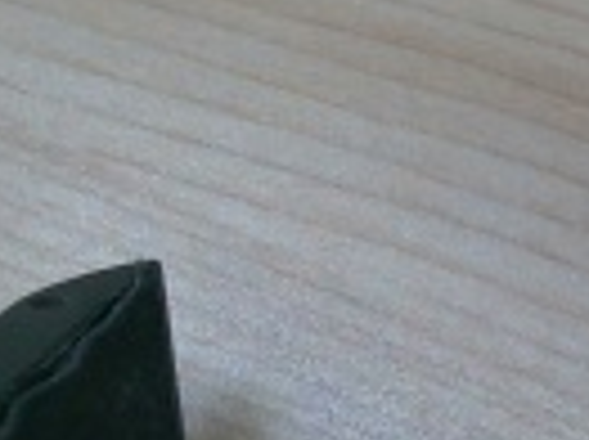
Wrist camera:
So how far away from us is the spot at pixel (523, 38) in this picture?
11.7 cm

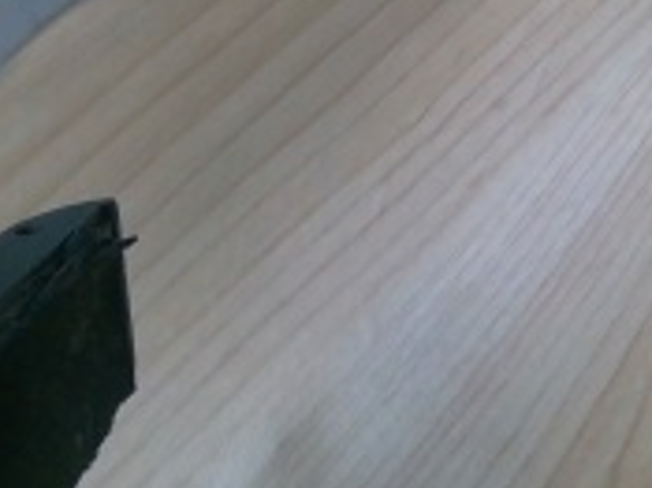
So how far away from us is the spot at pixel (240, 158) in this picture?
17.0 cm

